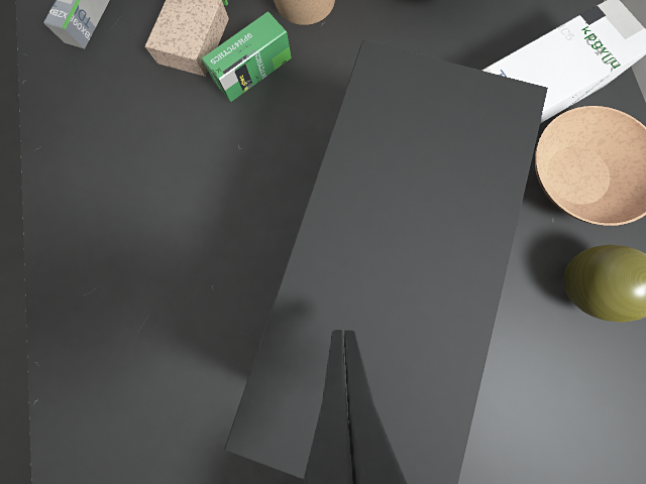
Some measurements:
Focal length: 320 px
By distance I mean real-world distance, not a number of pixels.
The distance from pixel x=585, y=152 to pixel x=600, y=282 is 12.7 centimeters.
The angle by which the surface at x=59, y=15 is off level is 0°.
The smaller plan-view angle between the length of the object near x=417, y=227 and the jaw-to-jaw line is 73°.
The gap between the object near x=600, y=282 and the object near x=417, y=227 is 8.3 centimeters.
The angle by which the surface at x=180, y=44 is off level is 0°.
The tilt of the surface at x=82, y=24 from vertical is 0°.
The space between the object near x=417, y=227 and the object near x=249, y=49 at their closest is 9.3 centimeters.
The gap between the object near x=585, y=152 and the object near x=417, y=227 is 3.9 centimeters.
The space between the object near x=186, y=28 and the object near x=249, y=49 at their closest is 1.1 centimeters.
